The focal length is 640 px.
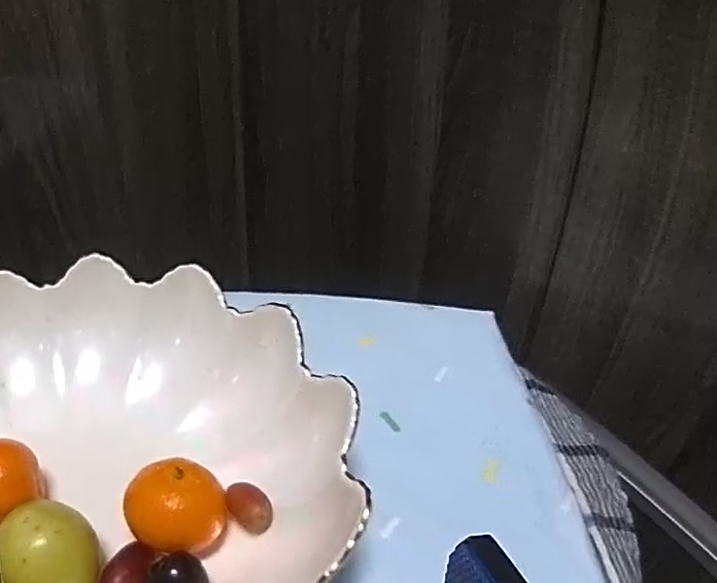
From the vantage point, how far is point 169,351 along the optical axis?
336mm

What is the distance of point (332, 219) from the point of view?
59.5 cm

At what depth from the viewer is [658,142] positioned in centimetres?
32.6

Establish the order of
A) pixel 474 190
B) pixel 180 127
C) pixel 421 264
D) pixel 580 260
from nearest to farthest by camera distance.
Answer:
pixel 580 260, pixel 474 190, pixel 421 264, pixel 180 127

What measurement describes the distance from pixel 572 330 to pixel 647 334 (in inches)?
2.39

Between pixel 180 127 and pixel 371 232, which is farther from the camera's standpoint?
pixel 180 127

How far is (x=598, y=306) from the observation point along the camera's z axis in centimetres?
39.9

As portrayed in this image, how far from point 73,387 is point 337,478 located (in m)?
0.173

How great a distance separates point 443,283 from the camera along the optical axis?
0.509 meters

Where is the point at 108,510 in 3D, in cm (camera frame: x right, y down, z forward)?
(-12.1, 10.8, 28.3)

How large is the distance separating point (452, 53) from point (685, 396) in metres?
0.268

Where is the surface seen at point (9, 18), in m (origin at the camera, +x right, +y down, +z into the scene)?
(-0.274, -0.240, 0.438)

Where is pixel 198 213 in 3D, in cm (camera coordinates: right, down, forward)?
(-17.1, -8.6, 67.4)

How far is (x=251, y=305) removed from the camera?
1.410 ft

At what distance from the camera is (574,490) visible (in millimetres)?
318

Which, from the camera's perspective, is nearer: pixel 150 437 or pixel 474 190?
pixel 150 437

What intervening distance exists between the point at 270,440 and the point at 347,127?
1.029ft

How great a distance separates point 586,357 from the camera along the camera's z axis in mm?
418

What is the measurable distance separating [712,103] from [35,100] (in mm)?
511

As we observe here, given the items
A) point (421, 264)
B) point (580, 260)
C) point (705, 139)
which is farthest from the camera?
point (421, 264)

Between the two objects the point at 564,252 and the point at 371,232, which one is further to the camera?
the point at 371,232

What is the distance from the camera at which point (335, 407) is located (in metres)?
0.278

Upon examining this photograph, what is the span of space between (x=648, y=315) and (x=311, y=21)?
1.160 ft
